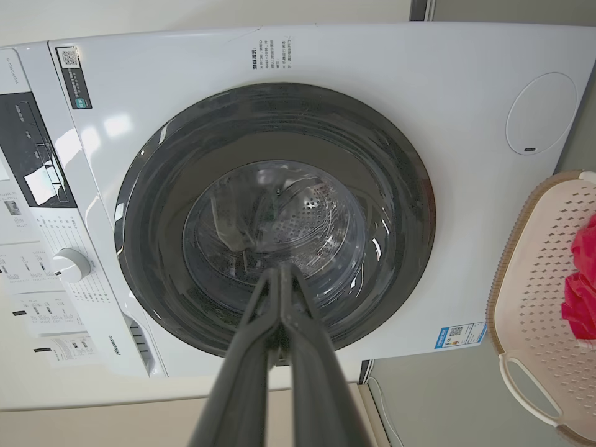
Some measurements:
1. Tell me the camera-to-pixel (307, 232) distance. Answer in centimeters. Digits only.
51.7
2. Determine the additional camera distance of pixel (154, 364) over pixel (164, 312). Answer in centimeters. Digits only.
11.5
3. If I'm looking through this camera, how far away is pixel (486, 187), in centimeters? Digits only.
47.0
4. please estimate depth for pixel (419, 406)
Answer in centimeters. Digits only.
112.5
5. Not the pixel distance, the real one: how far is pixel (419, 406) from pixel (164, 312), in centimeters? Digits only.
105.7
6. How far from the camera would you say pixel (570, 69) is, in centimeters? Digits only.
39.5
